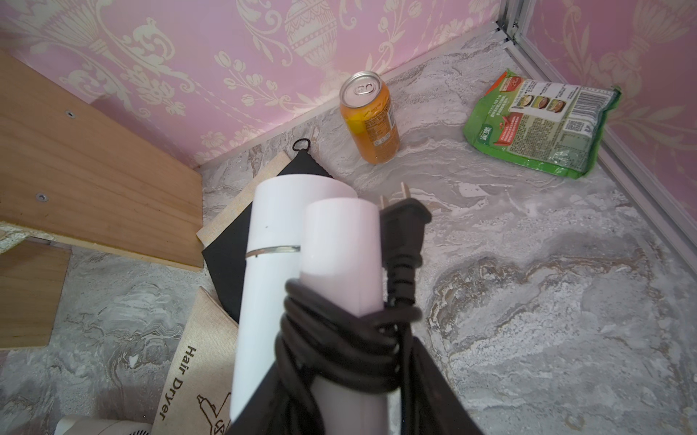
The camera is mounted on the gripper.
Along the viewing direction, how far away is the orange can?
about 11.8 inches
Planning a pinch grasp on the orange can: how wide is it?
about 2.4 inches
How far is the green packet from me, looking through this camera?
about 12.0 inches
